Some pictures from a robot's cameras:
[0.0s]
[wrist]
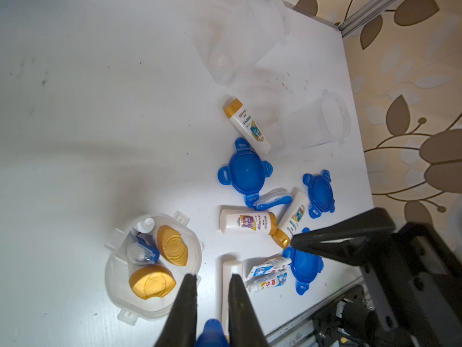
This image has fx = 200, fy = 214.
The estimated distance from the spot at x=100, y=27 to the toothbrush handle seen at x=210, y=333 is 391 millimetres.
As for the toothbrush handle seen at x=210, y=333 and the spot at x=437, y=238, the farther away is the spot at x=437, y=238.
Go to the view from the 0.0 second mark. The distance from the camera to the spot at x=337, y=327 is 457 millimetres.
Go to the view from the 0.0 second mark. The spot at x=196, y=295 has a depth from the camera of 76 millimetres.
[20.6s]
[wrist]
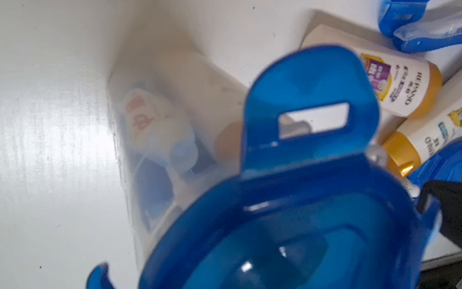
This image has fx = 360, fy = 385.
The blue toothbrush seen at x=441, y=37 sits 267 millimetres from the camera.
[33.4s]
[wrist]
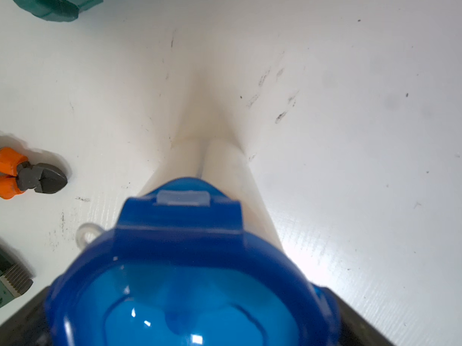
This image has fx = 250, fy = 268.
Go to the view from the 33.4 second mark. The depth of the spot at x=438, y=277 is 252 millimetres.
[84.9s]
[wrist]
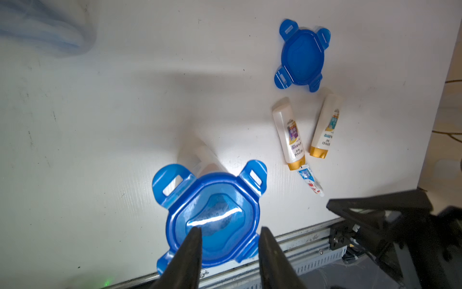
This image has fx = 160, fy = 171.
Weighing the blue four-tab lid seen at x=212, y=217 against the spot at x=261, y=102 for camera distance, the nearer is the blue four-tab lid seen at x=212, y=217.
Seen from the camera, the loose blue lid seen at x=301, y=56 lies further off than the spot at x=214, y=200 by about 144 millimetres.
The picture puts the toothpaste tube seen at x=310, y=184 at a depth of 346 millimetres.
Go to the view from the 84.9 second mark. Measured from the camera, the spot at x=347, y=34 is 311 millimetres away.
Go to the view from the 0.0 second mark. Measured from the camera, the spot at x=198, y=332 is 61 millimetres away.
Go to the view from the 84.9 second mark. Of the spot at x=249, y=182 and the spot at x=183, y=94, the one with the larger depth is the spot at x=183, y=94.
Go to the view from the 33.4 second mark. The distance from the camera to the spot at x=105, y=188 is 211 millimetres.
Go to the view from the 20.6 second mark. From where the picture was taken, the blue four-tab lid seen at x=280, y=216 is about 95 millimetres away.
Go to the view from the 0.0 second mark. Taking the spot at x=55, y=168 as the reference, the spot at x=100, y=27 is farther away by 51 millimetres.
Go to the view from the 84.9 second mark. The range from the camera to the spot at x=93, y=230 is 247 millimetres.
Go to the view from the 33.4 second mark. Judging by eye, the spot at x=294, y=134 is 205 millimetres from the camera.
